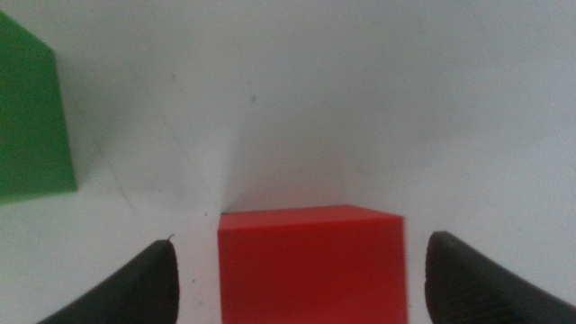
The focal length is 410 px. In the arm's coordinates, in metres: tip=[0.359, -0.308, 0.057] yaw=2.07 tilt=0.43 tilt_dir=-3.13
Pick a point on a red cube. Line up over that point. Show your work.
Red cube: pixel (310, 265)
Going straight down, the gripper lands at: (301, 268)
Offset right in the picture: about 0.001 m
Offset up in the picture: about 0.003 m
Picture right, in the arm's axes = (cos(yaw), sin(yaw)) = (cos(2.07), sin(2.07)) = (-0.479, 0.878)
Picture up, in the arm's axes = (-sin(yaw), cos(yaw)) = (-0.878, -0.479)
Move = offset right * picture right + offset up * picture up = 0.001 * (-0.479, 0.878) + 0.003 * (-0.878, -0.479) = (-0.003, -0.001) m
New position = tip + move = (0.359, -0.308) + (-0.003, -0.001) = (0.356, -0.309) m
Distance to move = sqrt((-0.003)^2 + (-0.001)^2) = 0.003 m
Lined up already (within 0.02 m)? 0.003 < 0.02, so yes
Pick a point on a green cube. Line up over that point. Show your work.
Green cube: pixel (31, 117)
Going straight down, the gripper lands at: (301, 268)
Offset right in the picture: about -0.078 m
Offset up in the picture: about 0.047 m
Picture right, in the arm's axes = (cos(yaw), sin(yaw)) = (cos(2.07), sin(2.07)) = (-0.479, 0.878)
Picture up, in the arm's axes = (-sin(yaw), cos(yaw)) = (-0.878, -0.479)
Move = offset right * picture right + offset up * picture up = -0.078 * (-0.479, 0.878) + 0.047 * (-0.878, -0.479) = (-0.004, -0.091) m
New position = tip + move = (0.359, -0.308) + (-0.004, -0.091) = (0.355, -0.399) m
Distance to move = sqrt((-0.004)^2 + (-0.091)^2) = 0.091 m
Lined up already (within 0.02 m)? 0.091 >= 0.02, so no
